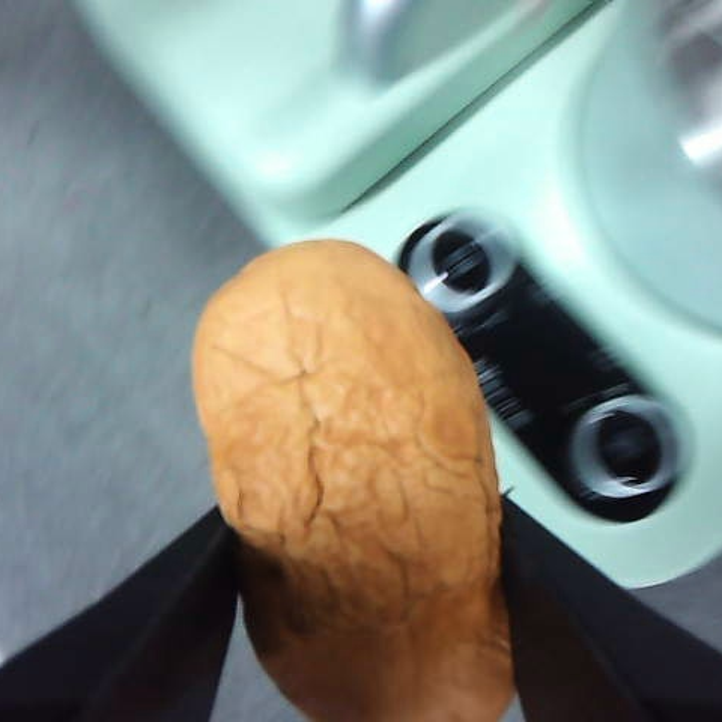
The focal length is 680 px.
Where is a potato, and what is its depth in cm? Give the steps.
Pixel: (352, 467)
Opposite edges: (224, 519), (496, 460)
Span in pixels = √((496 − 224)² + (519 − 460)²) = 278 px
True span ≈ 4.5 cm
Depth = focal length × true span ÷ span in pixels = 680 × 4.5 ÷ 278 = 11.0 cm
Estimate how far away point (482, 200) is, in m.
0.27
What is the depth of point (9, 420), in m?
0.32
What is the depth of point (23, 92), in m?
0.36
